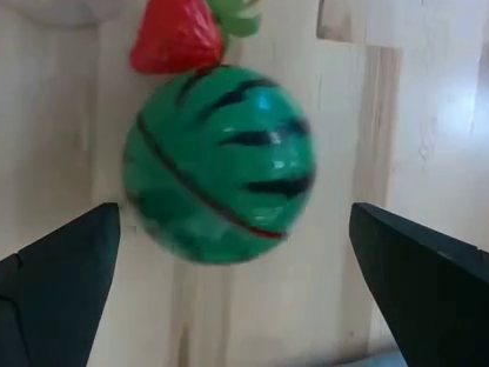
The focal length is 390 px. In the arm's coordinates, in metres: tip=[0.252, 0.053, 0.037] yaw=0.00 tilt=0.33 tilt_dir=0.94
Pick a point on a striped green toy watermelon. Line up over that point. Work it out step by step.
Striped green toy watermelon: pixel (220, 165)
Where the gripper would land: (247, 218)
Gap right in the picture ≈ -0.009 m
Gap up in the picture ≈ 0.016 m
Picture right, in the arm's axes = (cos(yaw), sin(yaw)) = (cos(0.00), sin(0.00)) = (1.000, 0.000)
Picture up, in the arm's axes = (-sin(yaw), cos(yaw)) = (0.000, 1.000)
Move = gap right × picture right + gap up × picture up = -0.009 × (1.000, 0.000) + 0.016 × (0.000, 1.000) = (-0.009, 0.016) m
Goal = tip + move = (0.252, 0.053) + (-0.009, 0.016) = (0.243, 0.069) m
Distance to move = √((-0.009)² + 0.016²) = 0.018 m
Lined up to begin with (within 0.02 m)? 0.018 < 0.02, so yes
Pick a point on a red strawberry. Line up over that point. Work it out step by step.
Red strawberry: pixel (178, 31)
Where the gripper would land: (247, 218)
Gap right in the picture ≈ -0.017 m
Gap up in the picture ≈ 0.057 m
Picture right, in the arm's axes = (cos(yaw), sin(yaw)) = (cos(0.00), sin(0.00)) = (1.000, 0.000)
Picture up, in the arm's axes = (-sin(yaw), cos(yaw)) = (0.000, 1.000)
Move = gap right × picture right + gap up × picture up = -0.017 × (1.000, 0.000) + 0.057 × (0.000, 1.000) = (-0.017, 0.057) m
Goal = tip + move = (0.252, 0.053) + (-0.017, 0.057) = (0.235, 0.110) m
Distance to move = √((-0.017)² + 0.057²) = 0.059 m
Lined up to begin with (within 0.02 m)? 0.059 ≥ 0.02, so no
